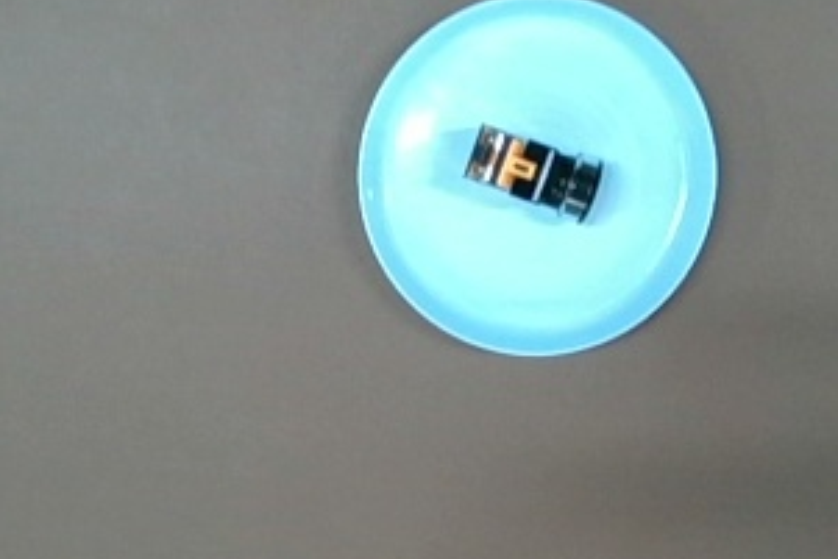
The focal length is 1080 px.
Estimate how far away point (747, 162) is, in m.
0.574
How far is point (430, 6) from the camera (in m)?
0.564
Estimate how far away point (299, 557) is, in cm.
61.4
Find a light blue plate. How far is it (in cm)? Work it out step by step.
Position in the image: (560, 70)
Edges: (360, 175), (716, 175)
Size in pixels = 716 - 360 = 356 px
Physical size ≈ 18.5 cm
Distance = focal length * physical size / size in pixels = 1080 * 18.5 / 356 = 56.1 cm
